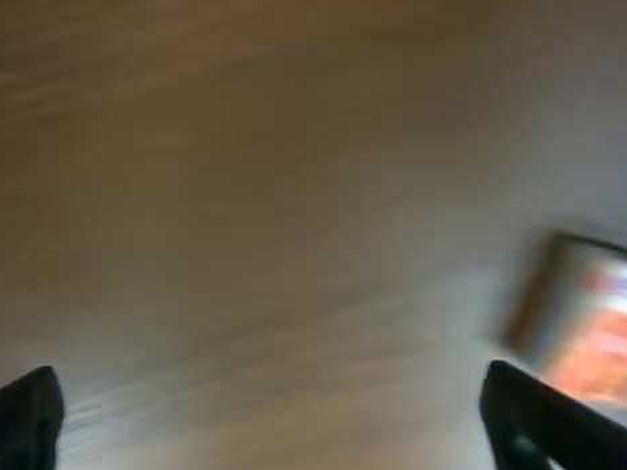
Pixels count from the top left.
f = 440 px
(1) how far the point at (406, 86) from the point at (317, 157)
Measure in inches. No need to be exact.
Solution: 2 inches.
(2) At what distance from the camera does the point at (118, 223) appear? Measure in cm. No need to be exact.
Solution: 19 centimetres.
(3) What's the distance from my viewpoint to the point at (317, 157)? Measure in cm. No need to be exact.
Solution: 19 centimetres.
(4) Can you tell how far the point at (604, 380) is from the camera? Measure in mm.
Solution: 244 millimetres.
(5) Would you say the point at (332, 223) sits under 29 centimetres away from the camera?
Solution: Yes.
